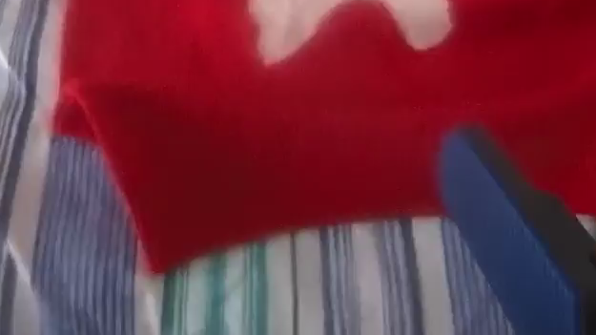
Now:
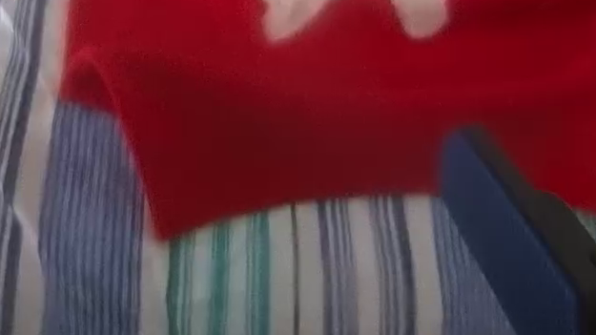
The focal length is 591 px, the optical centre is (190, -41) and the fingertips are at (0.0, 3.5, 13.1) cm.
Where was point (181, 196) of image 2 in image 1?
[174, 229]
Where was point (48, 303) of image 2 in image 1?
out of view
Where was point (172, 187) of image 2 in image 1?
[163, 220]
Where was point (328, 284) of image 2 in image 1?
[330, 315]
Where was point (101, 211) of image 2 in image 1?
[94, 245]
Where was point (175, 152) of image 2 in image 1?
[165, 184]
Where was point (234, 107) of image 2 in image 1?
[225, 135]
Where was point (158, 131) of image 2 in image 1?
[145, 163]
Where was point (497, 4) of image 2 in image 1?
[506, 7]
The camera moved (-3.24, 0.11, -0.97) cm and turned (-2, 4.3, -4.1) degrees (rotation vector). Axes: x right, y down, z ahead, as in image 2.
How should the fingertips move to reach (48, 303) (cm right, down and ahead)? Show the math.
In image 1: out of view, so can't triangulate
Estimated depth ≈ 24.9 cm
Right of the camera ≈ -7.0 cm
Down from the camera ≈ 17.0 cm
Offset = (right, down, depth) - fingertips = (-7.0, 17.0, 24.9) - (0.0, 3.5, 13.1) = (-7.0, 13.5, 11.8) cm
Between the fingers? no
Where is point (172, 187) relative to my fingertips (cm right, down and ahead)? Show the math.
In image 1: (163, 220)
Lens distortion: significant, but it mostly cancels in the depth
Corrected for the turn = (163, 220) rotated by (2, -4.3, 4.1) degrees = (101, 193)
Disparity in x = 101 - 172 = -71 px
Pixels from centre = 101 - 190 = -89 px
Depth = (focal length * move right - pixels from centre * move ahead) / disparity = (591 * (-3.24) - (-89) * (-0.97)) / (-71) = (-1914.84 - 86.33) / (-71) = -2001.17 / (-71) = 28.2 cm
Right of the camera ≈ -0.9 cm
Down from the camera ≈ 11.5 cm
Offset = (right, down, depth) - fingertips = (-0.9, 11.5, 28.2) - (0.0, 3.5, 13.1) = (-0.9, 8.0, 15.1) cm
Between the fingers? no
